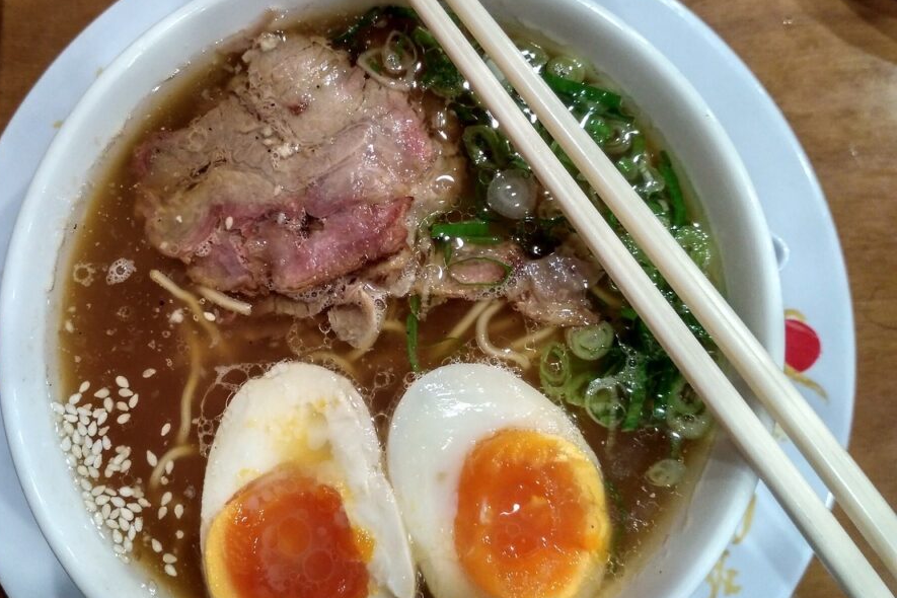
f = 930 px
how far between the sliced roast pork seen at x=326, y=198 and the egg white seen at x=439, y=466
Answer in a sentence.
Answer: The 3D distance between the sliced roast pork seen at x=326, y=198 and the egg white seen at x=439, y=466 comes to 63 millimetres.
Before I go further, how long is the sliced roast pork seen at x=326, y=198? Answer in a sentence.
Answer: At full length, the sliced roast pork seen at x=326, y=198 measures close to 102 millimetres.
